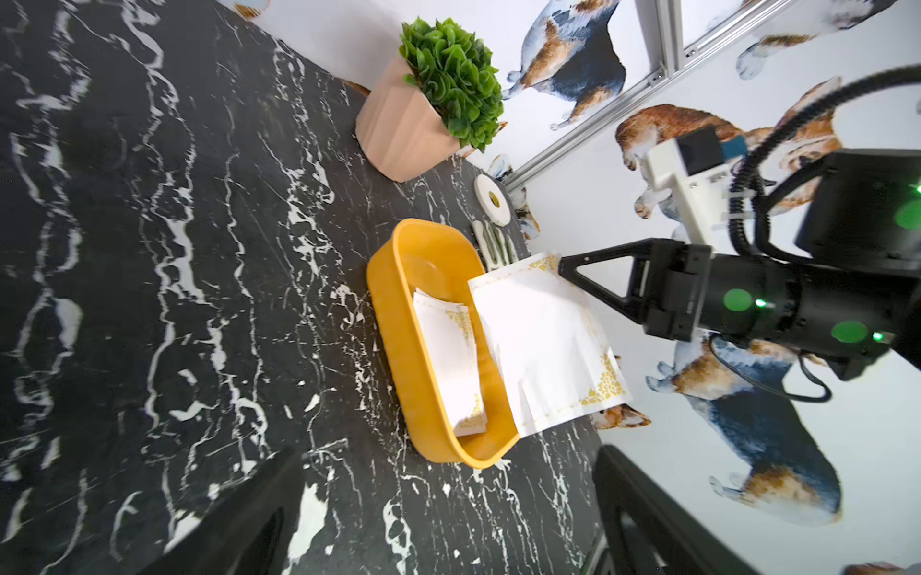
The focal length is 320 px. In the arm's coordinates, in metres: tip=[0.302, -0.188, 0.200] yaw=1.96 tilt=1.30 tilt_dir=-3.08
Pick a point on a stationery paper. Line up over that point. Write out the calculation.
Stationery paper: at (551, 352)
Going straight down, the gripper lands at: (214, 510)
Gap right in the picture ≈ 0.177 m
Gap up in the picture ≈ 0.112 m
Picture right, in the arm's axes = (cos(yaw), sin(yaw)) = (cos(1.96), sin(1.96)) = (-0.379, 0.925)
Picture up, in the arm's axes = (-sin(yaw), cos(yaw)) = (-0.925, -0.379)
Move = gap right × picture right + gap up × picture up = 0.177 × (-0.379, 0.925) + 0.112 × (-0.925, -0.379) = (-0.171, 0.121) m
Target = tip + move = (0.302, -0.188) + (-0.171, 0.121) = (0.131, -0.067) m
Length of the move = √((-0.171)² + 0.121²) = 0.209 m
Lined up to begin with (within 0.02 m)? 0.209 ≥ 0.02, so no
